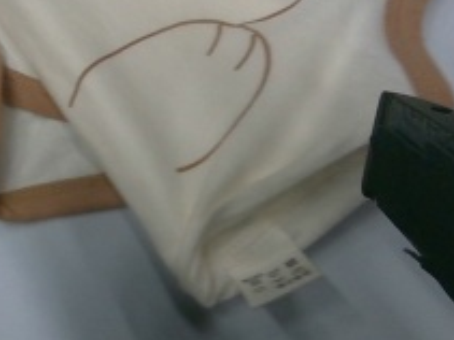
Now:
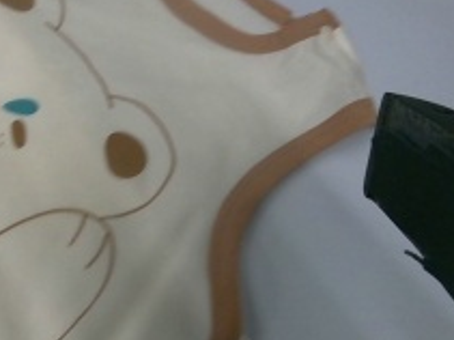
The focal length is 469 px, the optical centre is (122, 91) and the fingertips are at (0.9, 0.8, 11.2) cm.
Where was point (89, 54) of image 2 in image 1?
out of view
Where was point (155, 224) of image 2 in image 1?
[311, 20]
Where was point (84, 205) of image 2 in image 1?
[218, 14]
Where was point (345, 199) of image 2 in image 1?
out of view
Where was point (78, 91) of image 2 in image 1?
out of view
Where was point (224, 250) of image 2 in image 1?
[404, 33]
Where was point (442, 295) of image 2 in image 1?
out of view
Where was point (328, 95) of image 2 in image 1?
out of view
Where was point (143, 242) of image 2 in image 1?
[297, 41]
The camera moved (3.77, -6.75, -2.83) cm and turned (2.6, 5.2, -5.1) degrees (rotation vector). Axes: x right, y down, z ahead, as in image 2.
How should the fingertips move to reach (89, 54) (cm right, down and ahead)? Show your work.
In image 1: out of view, so can't triangulate
Depth by eye ≈ 24.3 cm
Right of the camera = (x − centre x) × depth ÷ focal length = (89 − 122) × 24.3 ÷ 469 = -1.7 cm
Down from the camera = (y − centre y) × depth ÷ focal length = (54 − 91) × 24.3 ÷ 469 = -1.9 cm
Offset = (right, down, depth) − fingertips = (-1.7, -1.9, 24.3) − (0.9, 0.8, 11.2) = (-2.6, -2.7, 13.1) cm
Between the fingers? no
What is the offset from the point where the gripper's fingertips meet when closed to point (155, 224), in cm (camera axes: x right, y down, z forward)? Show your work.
In image 1: (311, 20)
Lens distortion: small
With the camera's turn undone = (311, 20) rotated by (-2.6, -5.2, 5.1) degrees = (267, 58)
Parallax in y = 58 − 224 = -166 px
Pixels from centre = 58 − 91 = -33 px
Depth = (focal length × move down − pixels from centre × move ahead) ÷ parallax = (469 × (-6.75) − (-33) × (-2.83)) ÷ (-166) = (-3165.75 − 93.39) ÷ (-166) = -3259.14 ÷ (-166) = 19.6 cm
Right of the camera = (x − centre x) × depth ÷ focal length = (155 − 122) × 19.6 ÷ 469 = 1.4 cm
Down from the camera = (y − centre y) × depth ÷ focal length = (224 − 91) × 19.6 ÷ 469 = 5.6 cm
Offset = (right, down, depth) − fingertips = (1.4, 5.6, 19.6) − (0.9, 0.8, 11.2) = (0.5, 4.8, 8.4) cm
Between the fingers? no
